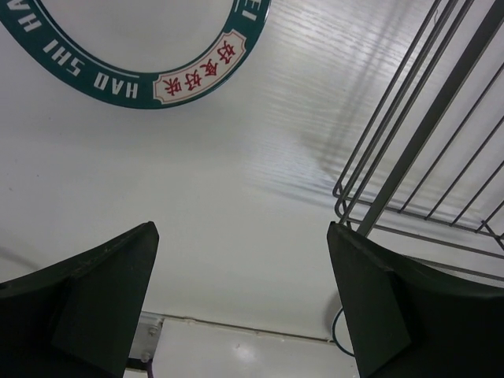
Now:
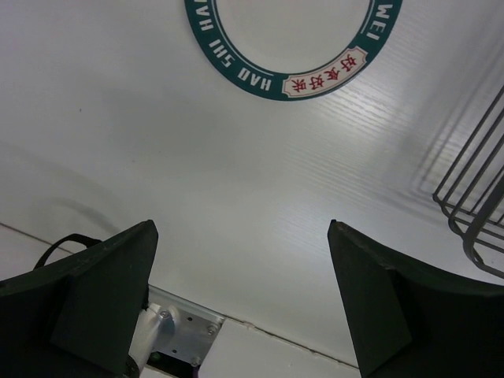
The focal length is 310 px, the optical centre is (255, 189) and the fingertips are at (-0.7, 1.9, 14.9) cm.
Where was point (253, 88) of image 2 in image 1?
[116, 98]
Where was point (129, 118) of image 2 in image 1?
out of view
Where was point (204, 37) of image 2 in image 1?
[32, 40]
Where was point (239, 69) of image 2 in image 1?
[94, 75]
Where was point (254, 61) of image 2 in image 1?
[111, 62]
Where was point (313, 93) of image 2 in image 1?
[190, 95]
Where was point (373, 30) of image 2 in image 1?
[248, 7]
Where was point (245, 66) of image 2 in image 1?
[100, 70]
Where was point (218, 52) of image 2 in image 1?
[59, 57]
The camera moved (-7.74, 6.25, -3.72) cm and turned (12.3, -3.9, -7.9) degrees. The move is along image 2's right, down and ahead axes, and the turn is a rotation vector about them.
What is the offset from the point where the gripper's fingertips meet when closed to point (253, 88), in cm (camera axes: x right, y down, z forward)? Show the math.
Same point in image 1: (116, 98)
Lens distortion: small
With the camera's turn undone = (116, 98) rotated by (-12.3, 3.9, 7.9) degrees = (154, 153)
Parallax in x = 154 - 253 = -99 px
Pixels from centre = 154 - 255 = -101 px
Depth = (focal length · move right - pixels from centre · move ahead) / parallax = (310 · (-7.74) - (-101) · (-3.72)) / (-99) = (-2399.4 - 375.72) / (-99) = -2775.12 / (-99) = 28.0 cm
Right of the camera = (x - centre x) · depth / focal length = (253 - 255) · 28.0 / 310 = -0.2 cm
Down from the camera = (y - centre y) · depth / focal length = (88 - 189) · 28.0 / 310 = -9.1 cm
Offset = (right, down, depth) - fingertips = (-0.2, -9.1, 28.0) - (-0.7, 1.9, 14.9) = (0.5, -11.0, 13.1) cm
Between the fingers? no
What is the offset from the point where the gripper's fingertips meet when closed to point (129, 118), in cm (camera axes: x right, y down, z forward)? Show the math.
Same point in image 1: out of view, so can't triangulate
Estimated depth ≈ 31.2 cm
Right of the camera = (x - centre x) · depth / focal length = (129 - 255) · 31.2 / 310 = -12.7 cm
Down from the camera = (y - centre y) · depth / focal length = (118 - 189) · 31.2 / 310 = -7.1 cm
Offset = (right, down, depth) - fingertips = (-12.7, -7.1, 31.2) - (-0.7, 1.9, 14.9) = (-12.0, -9.0, 16.3) cm
Between the fingers? no
